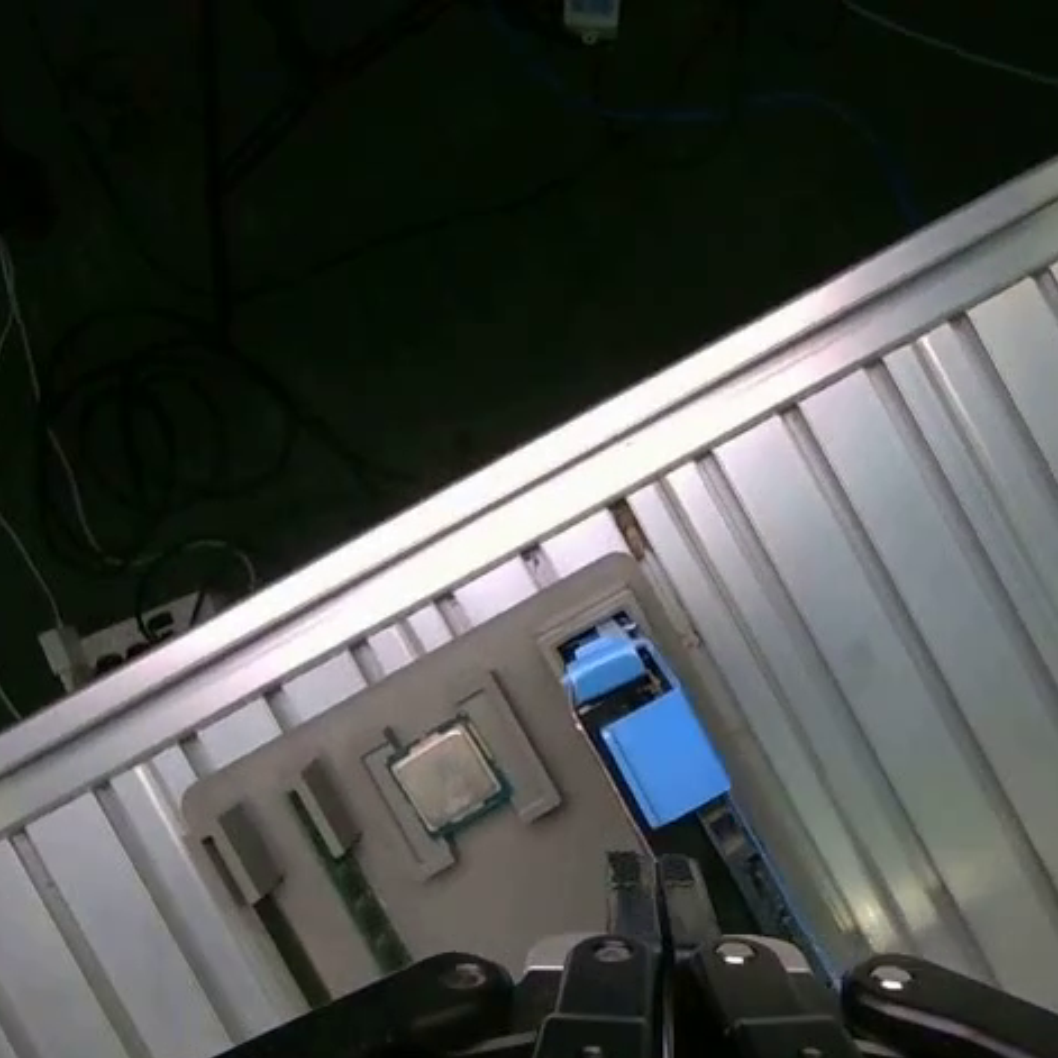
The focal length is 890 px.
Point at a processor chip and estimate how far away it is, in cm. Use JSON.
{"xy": [448, 776], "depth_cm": 34.0}
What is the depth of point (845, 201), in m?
1.18
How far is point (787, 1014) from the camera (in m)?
0.10
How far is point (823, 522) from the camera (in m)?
0.36
